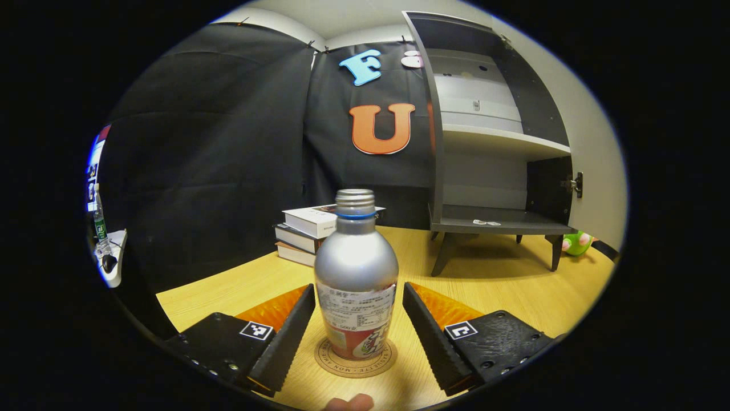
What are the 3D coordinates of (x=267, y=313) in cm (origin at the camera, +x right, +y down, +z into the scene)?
(-6.3, 7.9, 8.8)

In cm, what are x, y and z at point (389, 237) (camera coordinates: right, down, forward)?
(9.3, 12.3, 62.9)

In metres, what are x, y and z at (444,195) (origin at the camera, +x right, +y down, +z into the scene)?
(0.256, -0.041, 0.535)

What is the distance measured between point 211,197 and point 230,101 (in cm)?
51.2

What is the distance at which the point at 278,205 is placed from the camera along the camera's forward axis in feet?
2.540

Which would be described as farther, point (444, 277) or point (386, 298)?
point (444, 277)

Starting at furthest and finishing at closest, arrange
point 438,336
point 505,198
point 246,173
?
1. point 246,173
2. point 505,198
3. point 438,336

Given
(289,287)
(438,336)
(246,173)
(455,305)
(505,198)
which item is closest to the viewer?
(438,336)

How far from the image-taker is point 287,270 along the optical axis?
36.7cm

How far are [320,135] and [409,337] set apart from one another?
0.897m

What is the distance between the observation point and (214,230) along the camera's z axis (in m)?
0.601

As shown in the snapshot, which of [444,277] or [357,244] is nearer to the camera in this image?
[357,244]

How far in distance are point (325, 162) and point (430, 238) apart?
592 mm

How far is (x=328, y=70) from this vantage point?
0.771m

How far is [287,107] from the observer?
2.344 ft

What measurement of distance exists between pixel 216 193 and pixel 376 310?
31.88 inches

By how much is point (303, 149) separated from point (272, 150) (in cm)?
15.2

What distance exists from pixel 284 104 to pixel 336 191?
57.2 cm

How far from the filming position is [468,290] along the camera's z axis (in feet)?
0.922

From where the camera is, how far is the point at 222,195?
60.8cm

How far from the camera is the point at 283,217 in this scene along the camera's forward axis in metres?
0.797

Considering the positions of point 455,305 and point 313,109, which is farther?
point 313,109

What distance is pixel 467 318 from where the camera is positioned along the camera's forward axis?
0.079 meters
